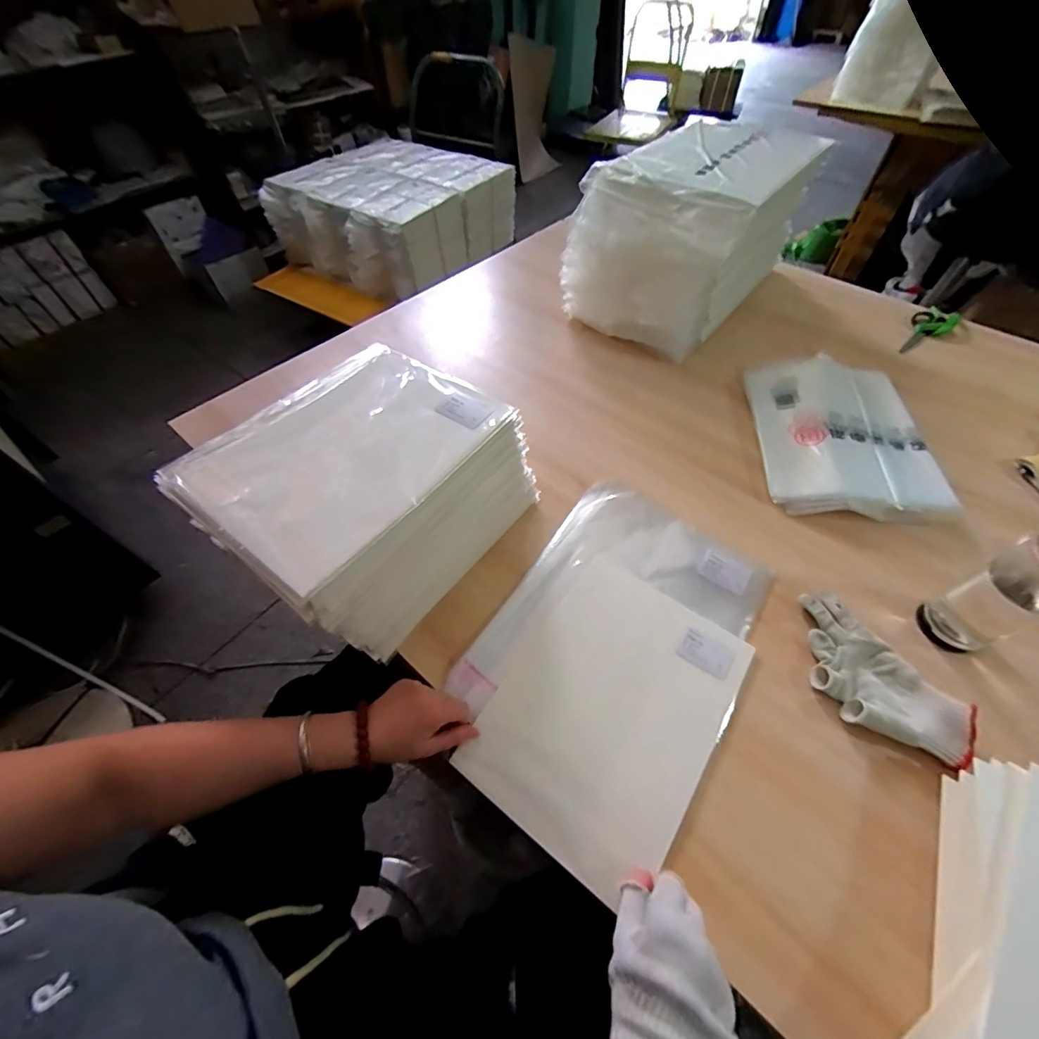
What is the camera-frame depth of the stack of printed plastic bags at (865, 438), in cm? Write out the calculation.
Edge pixels: (768, 493), (955, 493)
Actual size parallel to the image plane: about 28.1 cm
Size in the image = 955 - 768 = 187 px
Focal length: about 440 px
Depth = focal length * actual size / size in the image = 440 * 28.1 / 187 = 66.1 cm
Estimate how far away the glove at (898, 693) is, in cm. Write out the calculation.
Edge pixels: (799, 602), (975, 742)
Actual size parallel to the image plane: about 23.5 cm
Size in the image = sqrt((975 - 799)^2 + (742 - 602)^2) = 225 px
Depth = focal length * actual size / size in the image = 440 * 23.5 / 225 = 46.0 cm
